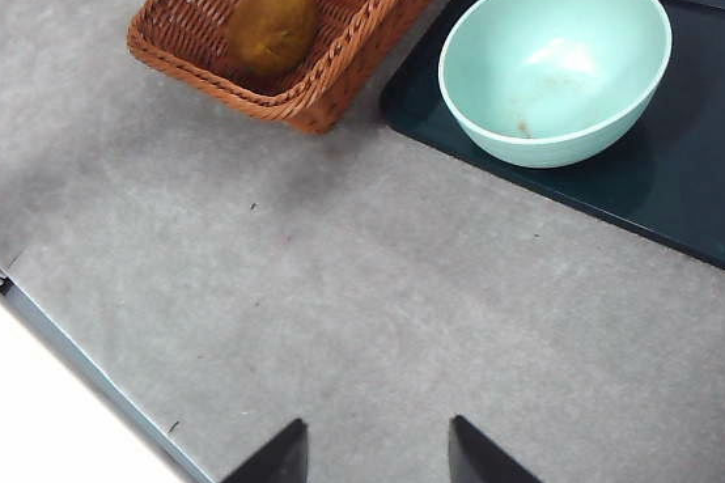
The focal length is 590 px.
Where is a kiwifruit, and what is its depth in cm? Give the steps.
Pixel: (275, 26)
Edge pixels: (227, 30), (314, 30)
Size in pixels = 314 - 227 = 87 px
Physical size ≈ 6.3 cm
Distance = focal length · physical size / size in pixels = 590 · 6.3 / 87 = 42.7 cm
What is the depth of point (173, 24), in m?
0.463
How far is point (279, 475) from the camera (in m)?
0.096
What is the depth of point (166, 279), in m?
0.419
